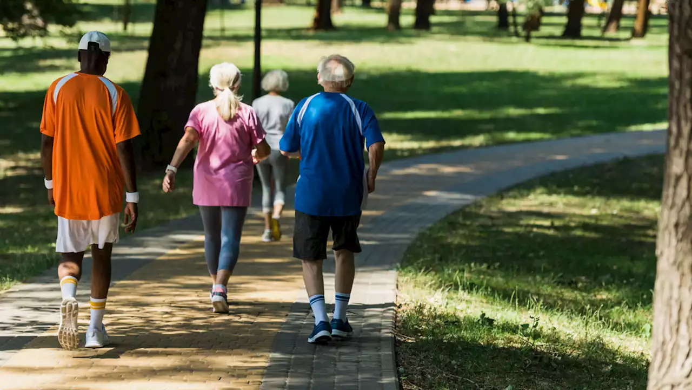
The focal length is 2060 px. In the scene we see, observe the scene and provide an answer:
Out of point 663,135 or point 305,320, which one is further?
point 663,135

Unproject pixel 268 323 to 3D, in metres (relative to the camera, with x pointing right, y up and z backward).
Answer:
(-0.55, -0.92, -14.68)

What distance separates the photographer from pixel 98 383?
454 inches

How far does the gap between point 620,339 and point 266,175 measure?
6.76m

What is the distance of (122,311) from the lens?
15250mm

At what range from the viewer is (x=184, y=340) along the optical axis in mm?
13562

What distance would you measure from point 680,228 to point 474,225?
607 inches

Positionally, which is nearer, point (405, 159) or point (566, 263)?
point (566, 263)

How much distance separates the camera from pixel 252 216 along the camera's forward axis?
24.7 m

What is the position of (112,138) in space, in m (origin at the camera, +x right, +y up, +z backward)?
(-1.44, 0.34, -12.68)

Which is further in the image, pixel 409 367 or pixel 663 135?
pixel 663 135

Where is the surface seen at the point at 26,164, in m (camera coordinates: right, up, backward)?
(-5.86, 0.56, -37.69)

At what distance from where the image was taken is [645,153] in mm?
40250

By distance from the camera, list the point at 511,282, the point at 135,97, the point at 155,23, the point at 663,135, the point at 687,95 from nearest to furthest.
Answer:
the point at 687,95
the point at 511,282
the point at 155,23
the point at 663,135
the point at 135,97

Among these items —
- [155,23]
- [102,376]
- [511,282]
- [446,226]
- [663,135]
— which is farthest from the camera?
[663,135]

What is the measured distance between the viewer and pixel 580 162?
3744 cm

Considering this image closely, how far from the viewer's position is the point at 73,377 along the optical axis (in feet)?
38.7

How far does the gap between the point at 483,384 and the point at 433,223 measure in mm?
12191

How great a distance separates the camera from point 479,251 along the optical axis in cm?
2156

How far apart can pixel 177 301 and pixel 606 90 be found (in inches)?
2028

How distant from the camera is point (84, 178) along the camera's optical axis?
1260 centimetres

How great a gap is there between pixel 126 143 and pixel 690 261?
15.2 feet

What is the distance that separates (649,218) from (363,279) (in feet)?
35.2
